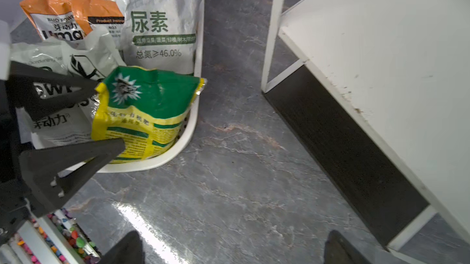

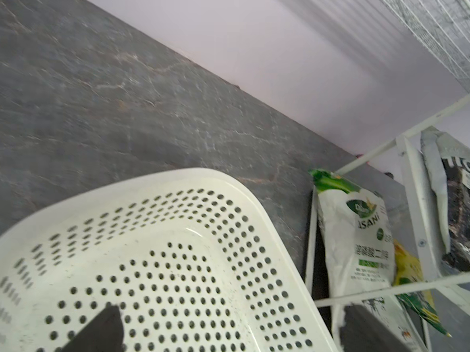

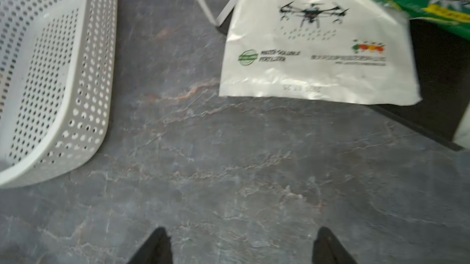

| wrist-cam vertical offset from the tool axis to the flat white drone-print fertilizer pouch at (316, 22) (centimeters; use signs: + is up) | 2.6 |
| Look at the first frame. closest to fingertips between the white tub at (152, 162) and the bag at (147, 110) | bag |
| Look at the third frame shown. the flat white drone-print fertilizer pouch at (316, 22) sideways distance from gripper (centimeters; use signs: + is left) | -8.4 |
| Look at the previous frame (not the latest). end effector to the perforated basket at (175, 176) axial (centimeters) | 14.7 |
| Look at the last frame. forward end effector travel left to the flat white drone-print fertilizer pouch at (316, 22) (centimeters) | 23.4 |
